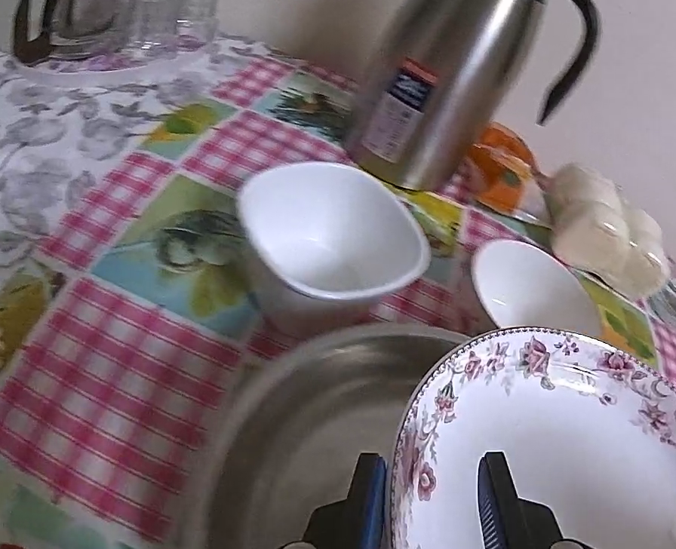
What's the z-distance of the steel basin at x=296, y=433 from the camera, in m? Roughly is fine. ~0.19 m
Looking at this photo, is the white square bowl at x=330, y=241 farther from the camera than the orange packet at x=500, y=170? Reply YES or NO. NO
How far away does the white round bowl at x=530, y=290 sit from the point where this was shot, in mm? ~333 mm
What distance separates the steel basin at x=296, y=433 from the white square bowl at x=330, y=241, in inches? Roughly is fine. ~7 in
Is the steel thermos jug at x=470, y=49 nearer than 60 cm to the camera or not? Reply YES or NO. YES
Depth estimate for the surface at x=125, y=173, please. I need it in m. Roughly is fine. ~0.34 m
